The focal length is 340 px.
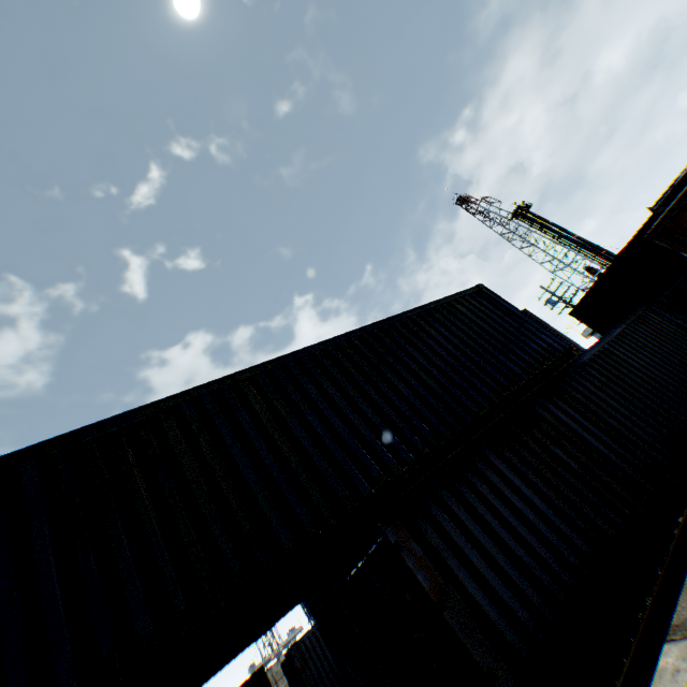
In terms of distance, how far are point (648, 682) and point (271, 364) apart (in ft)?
19.9

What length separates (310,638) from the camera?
57.2ft

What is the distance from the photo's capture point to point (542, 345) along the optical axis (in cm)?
811

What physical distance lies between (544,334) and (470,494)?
5.19 m

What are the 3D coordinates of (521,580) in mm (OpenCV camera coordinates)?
(2216, 2953, 4285)

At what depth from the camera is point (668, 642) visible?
4008 millimetres

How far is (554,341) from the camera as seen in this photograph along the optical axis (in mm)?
8281

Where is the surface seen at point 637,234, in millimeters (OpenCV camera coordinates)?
(15665, -5813, 18328)

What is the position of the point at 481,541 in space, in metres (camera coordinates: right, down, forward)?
(1.82, 2.61, 4.53)

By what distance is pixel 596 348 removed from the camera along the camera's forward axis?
8578 millimetres

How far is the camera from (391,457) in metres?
5.09

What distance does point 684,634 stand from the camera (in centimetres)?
392

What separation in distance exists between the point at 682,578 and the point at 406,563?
396 centimetres

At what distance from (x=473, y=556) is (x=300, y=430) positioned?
2799 mm

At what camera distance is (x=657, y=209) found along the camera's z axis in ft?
22.5

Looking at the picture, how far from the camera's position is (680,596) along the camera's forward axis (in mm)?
4473
